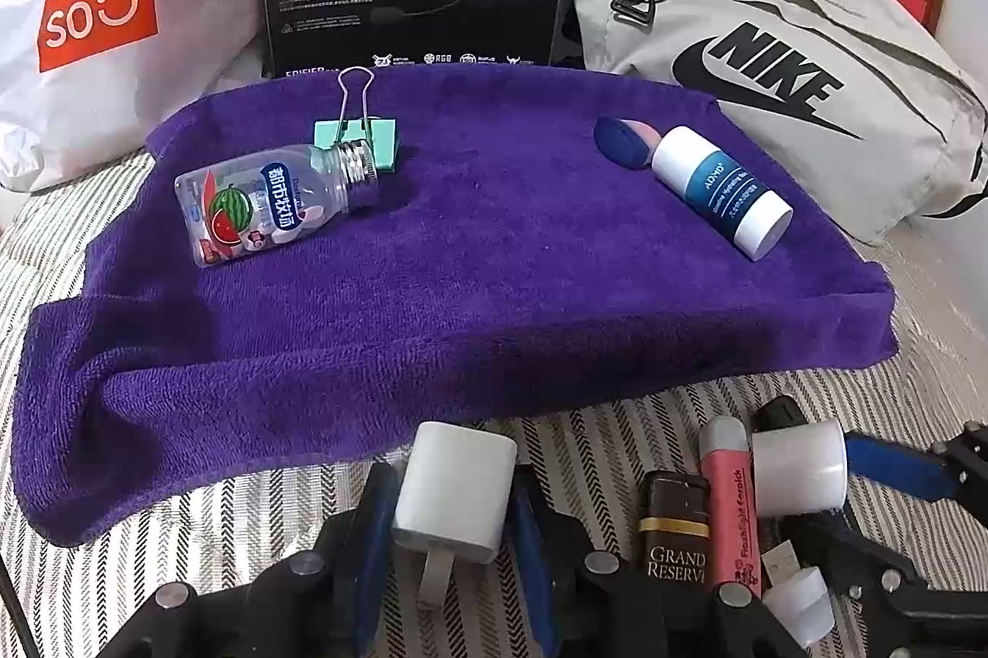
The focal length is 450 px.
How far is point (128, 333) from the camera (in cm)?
11.2
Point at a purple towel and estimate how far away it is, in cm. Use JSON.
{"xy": [520, 272], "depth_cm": 17.1}
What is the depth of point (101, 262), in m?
0.12
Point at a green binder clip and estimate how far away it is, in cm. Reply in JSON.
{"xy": [348, 129], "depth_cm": 19.8}
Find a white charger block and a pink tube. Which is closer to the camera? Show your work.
White charger block: at (455, 490), depth: about 10.2 cm
Pink tube: at (723, 438), depth: about 12.6 cm
Depths: 10.2 < 12.6
Closer: white charger block
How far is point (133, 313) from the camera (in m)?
0.12
